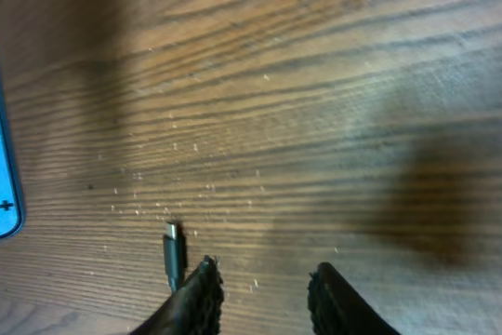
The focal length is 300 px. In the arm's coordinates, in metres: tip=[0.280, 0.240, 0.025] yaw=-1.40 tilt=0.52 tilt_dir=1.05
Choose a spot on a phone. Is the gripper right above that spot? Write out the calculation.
Phone: at (1, 212)
Going straight down, the gripper lands at: (306, 241)
Error right in the image ≈ -0.105 m
Error up in the image ≈ 0.013 m
Image right, in the arm's axes = (cos(yaw), sin(yaw)) = (cos(-1.40), sin(-1.40)) = (0.170, -0.985)
Image up, in the arm's axes = (-sin(yaw), cos(yaw)) = (0.985, 0.170)
Move = error right × image right + error up × image up = -0.105 × (0.170, -0.985) + 0.013 × (0.985, 0.170) = (-0.005, 0.106) m
Goal = tip + move = (0.280, 0.240) + (-0.005, 0.106) = (0.275, 0.346) m
Length of the move = √((-0.005)² + 0.106²) = 0.106 m
Lined up (within 0.02 m)? 0.106 ≥ 0.02, so no
